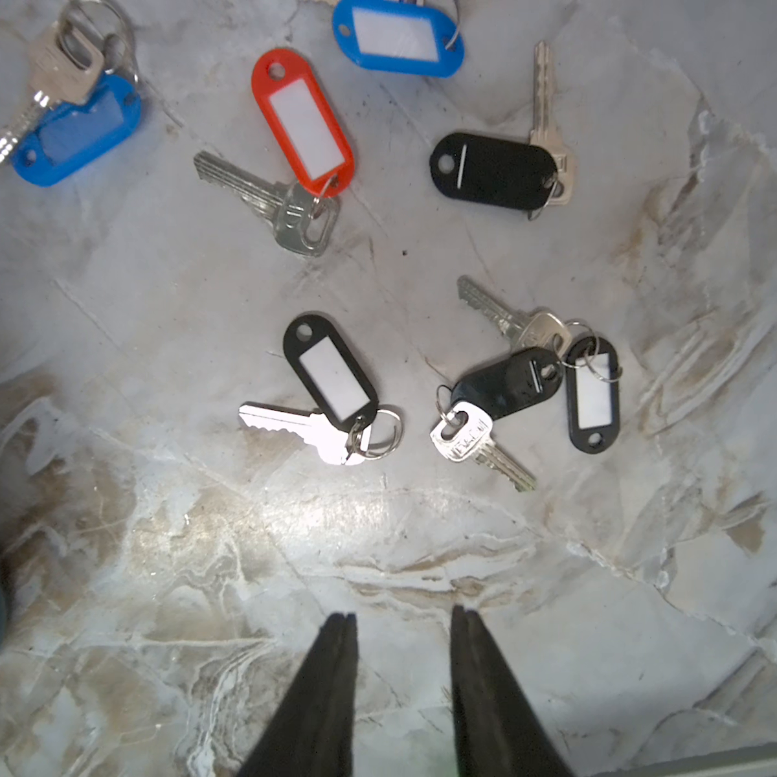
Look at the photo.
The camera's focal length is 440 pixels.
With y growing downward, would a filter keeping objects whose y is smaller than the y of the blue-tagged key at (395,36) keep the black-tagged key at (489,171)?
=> No.
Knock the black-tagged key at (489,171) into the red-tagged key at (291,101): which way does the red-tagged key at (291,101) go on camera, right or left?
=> Left.
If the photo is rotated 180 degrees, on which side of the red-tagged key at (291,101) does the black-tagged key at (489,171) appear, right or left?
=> Left.
